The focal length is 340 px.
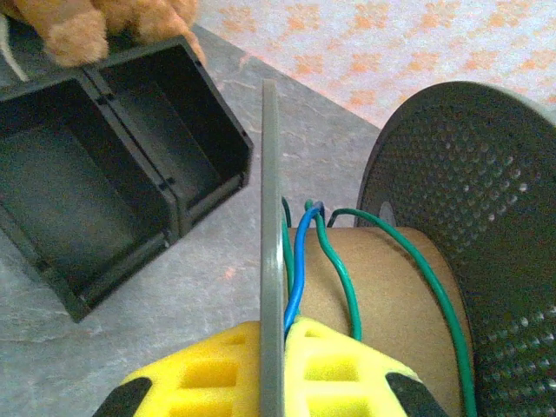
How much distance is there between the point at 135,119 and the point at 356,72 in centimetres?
38.4

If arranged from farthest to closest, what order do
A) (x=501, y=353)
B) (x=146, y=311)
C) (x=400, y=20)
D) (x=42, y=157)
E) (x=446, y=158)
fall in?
(x=400, y=20) > (x=146, y=311) > (x=42, y=157) > (x=446, y=158) > (x=501, y=353)

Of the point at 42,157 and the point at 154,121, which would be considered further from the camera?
the point at 154,121

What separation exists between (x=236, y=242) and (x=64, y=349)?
0.21 metres

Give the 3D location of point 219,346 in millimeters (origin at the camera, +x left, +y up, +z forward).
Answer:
(12, -30, 75)

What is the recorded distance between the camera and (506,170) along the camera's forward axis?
11.1 cm

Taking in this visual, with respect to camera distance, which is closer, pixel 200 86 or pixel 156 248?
pixel 156 248

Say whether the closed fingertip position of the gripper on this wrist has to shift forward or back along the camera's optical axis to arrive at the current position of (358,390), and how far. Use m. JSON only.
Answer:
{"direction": "back", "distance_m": 0.035}

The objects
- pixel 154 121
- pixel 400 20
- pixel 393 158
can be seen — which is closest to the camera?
pixel 393 158

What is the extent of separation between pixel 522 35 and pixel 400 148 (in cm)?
51.8

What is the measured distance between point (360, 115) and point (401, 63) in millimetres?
152

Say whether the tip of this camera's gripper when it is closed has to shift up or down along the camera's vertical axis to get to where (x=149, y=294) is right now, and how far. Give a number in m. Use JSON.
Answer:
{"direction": "down", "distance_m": 0.056}

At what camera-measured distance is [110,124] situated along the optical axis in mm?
294

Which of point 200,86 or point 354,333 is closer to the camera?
point 354,333

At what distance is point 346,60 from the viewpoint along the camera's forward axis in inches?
22.05

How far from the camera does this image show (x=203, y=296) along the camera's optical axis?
1.309 ft

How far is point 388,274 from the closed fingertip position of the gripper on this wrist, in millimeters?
60

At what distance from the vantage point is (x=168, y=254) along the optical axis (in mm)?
384

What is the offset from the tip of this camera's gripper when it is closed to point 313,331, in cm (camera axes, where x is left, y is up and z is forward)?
(-0.8, 0.6, -1.2)

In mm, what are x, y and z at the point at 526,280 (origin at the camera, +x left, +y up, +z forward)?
(-78, -22, 105)

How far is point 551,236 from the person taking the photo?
0.317 feet

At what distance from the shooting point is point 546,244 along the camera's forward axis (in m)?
0.10

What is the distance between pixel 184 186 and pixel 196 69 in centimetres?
13.4

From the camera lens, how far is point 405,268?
137mm

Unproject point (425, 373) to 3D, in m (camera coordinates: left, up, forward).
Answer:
(-0.052, -0.056, 0.116)

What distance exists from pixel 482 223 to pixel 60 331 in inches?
13.37

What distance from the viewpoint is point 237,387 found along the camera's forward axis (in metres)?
0.06
